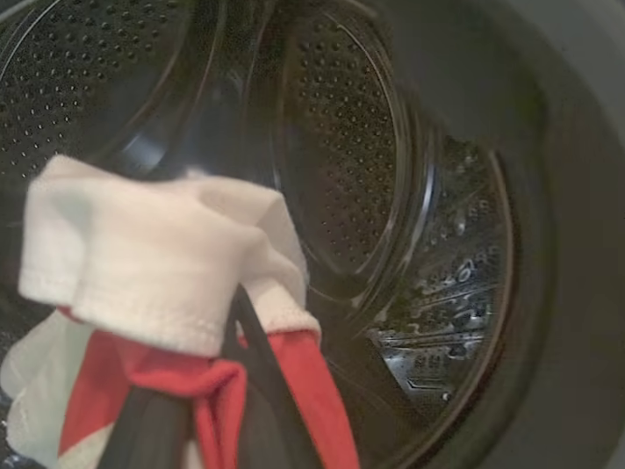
What's the distance from my viewpoint to the spot at pixel (605, 391)?
Answer:
~0.162m
The spot at pixel (614, 435) — depth?
Answer:
~0.159m
depth from camera for the spot at pixel (607, 331)
Answer:
~0.159m
